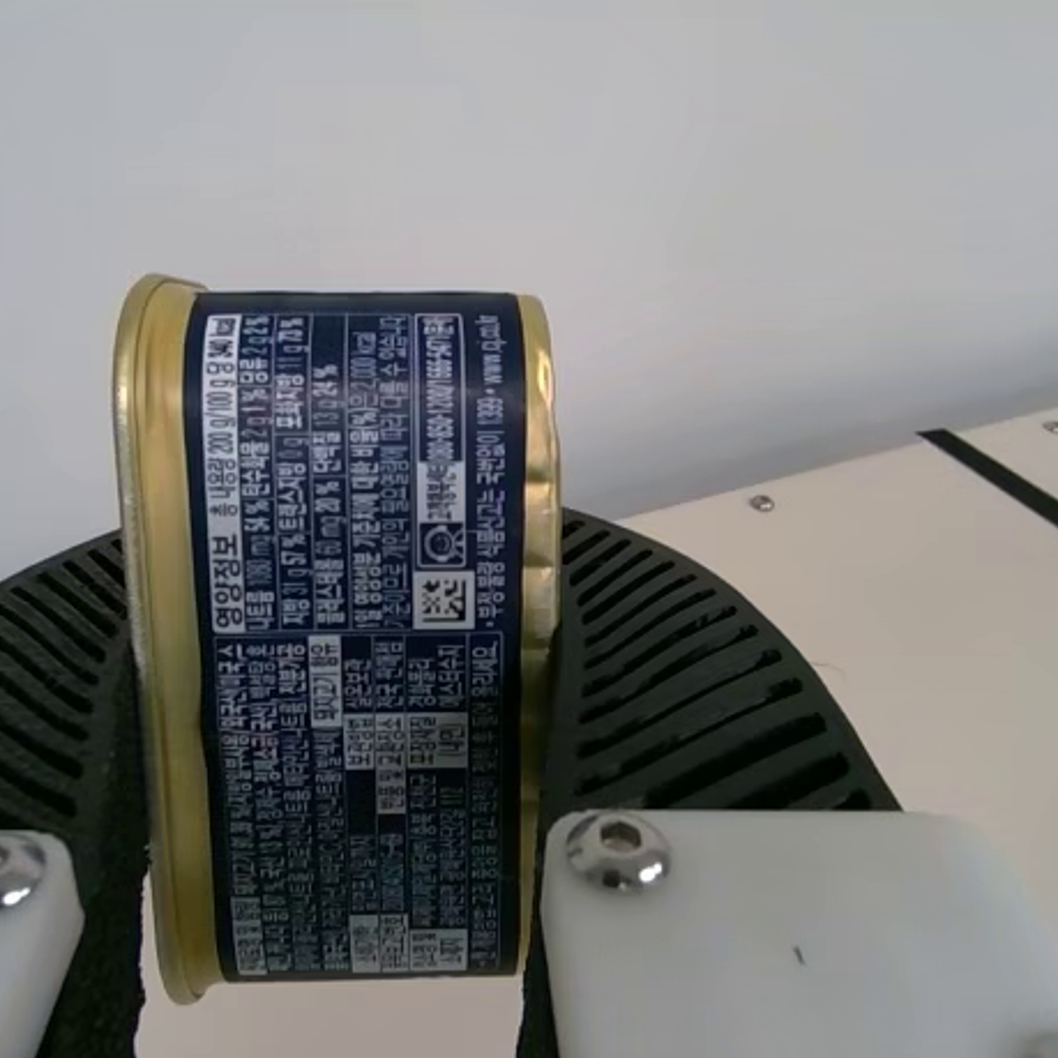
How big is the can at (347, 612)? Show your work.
True size ≈ 8.1 cm
Endpoints: (327, 293), (371, 977)
Size in pixels = sqrt((371 - 327)^2 + (977 - 293)^2) = 685 px
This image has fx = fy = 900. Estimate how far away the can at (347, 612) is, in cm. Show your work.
Depth = focal length * true size / size in pixels = 900 * 8.1 / 685 = 10.6 cm
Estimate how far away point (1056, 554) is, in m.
0.52
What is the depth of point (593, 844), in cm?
6.7
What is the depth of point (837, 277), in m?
0.57
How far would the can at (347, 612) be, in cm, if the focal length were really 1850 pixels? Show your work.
Depth = focal length * true size / size in pixels = 1850 * 8.1 / 685 = 21.9 cm
